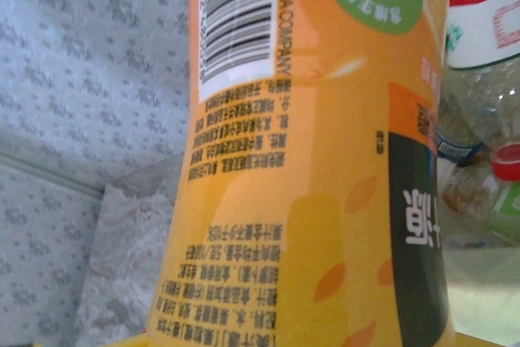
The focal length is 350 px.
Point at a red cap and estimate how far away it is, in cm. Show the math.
Pixel: (514, 160)
Edge pixels: (514, 144), (514, 182)
Apparent size = 182 - 144 = 38 px
True size ~ 2.9 cm
Distance from the camera = focal length * true size / apparent size = 350 * 2.9 / 38 = 26.7 cm
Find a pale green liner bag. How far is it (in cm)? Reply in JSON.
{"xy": [512, 303], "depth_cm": 12.9}
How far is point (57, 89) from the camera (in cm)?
60.5
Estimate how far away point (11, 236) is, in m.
0.78
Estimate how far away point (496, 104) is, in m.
0.24
